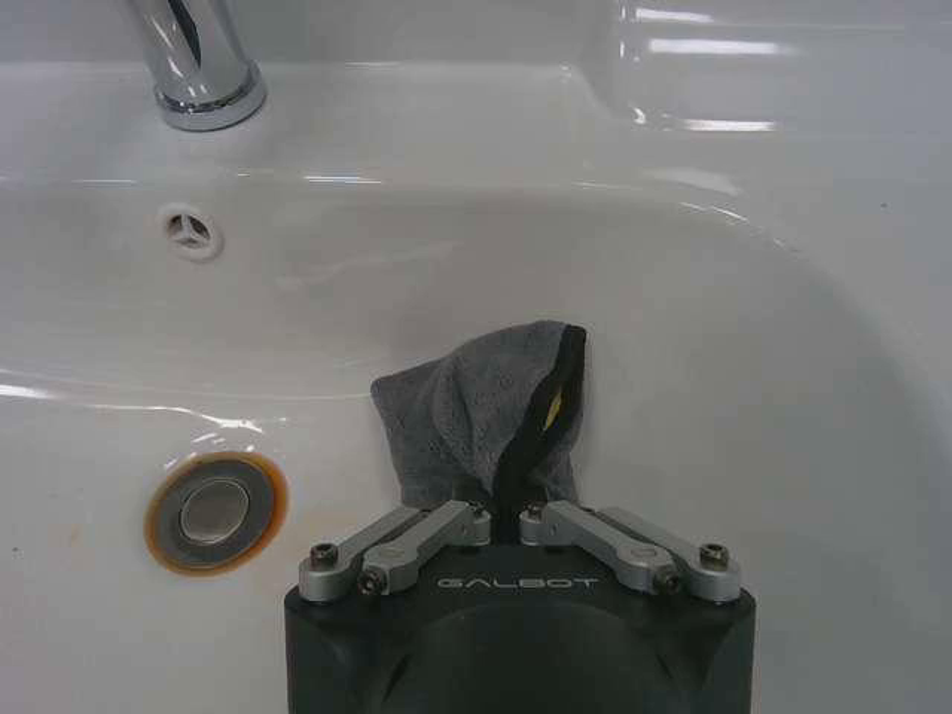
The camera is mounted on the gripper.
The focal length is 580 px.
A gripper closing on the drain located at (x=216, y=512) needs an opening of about 0.07 m.
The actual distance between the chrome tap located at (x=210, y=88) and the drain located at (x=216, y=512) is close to 0.21 m.
